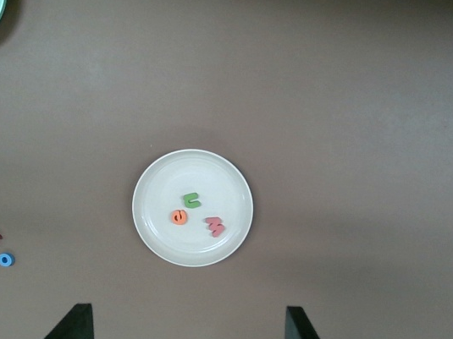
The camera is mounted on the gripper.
Is the beige plate @ [186, 243] positioned to the left or right of the gripper in this frame? left
How far ahead of your fingertips is the beige plate @ [186, 243], counting only the way the gripper faces, in mm? 397
